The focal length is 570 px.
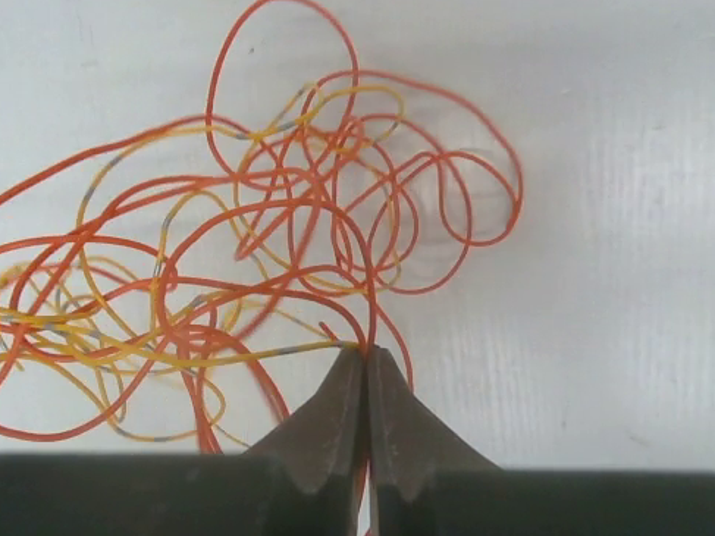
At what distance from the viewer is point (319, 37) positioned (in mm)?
262

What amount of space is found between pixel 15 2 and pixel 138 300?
0.162 metres

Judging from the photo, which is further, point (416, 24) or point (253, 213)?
point (253, 213)

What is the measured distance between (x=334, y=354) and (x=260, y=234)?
68 mm

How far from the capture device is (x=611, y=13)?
230 millimetres

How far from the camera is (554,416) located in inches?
10.15

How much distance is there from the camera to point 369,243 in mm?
268

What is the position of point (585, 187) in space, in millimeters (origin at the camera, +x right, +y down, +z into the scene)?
(95, -34, 240)

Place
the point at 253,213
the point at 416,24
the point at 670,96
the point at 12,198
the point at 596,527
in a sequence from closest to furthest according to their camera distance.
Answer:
the point at 596,527, the point at 670,96, the point at 416,24, the point at 253,213, the point at 12,198

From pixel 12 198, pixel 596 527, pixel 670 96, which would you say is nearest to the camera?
pixel 596 527

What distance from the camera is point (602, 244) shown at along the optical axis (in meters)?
0.241

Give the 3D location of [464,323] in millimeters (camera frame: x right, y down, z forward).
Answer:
(49, 25, 262)

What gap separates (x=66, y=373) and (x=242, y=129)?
17.4 cm

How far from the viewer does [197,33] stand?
0.278m

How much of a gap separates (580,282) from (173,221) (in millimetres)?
195

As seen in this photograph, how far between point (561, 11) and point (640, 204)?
0.085 m

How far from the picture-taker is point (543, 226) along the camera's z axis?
0.809 ft

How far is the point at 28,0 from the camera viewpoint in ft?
0.984

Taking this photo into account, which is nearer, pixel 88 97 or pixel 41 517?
pixel 41 517

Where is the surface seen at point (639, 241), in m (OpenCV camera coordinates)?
(0.117, -0.011, 0.238)

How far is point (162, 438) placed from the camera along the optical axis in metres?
0.318

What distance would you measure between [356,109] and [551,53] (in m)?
0.084

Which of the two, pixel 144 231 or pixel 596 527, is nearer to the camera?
pixel 596 527
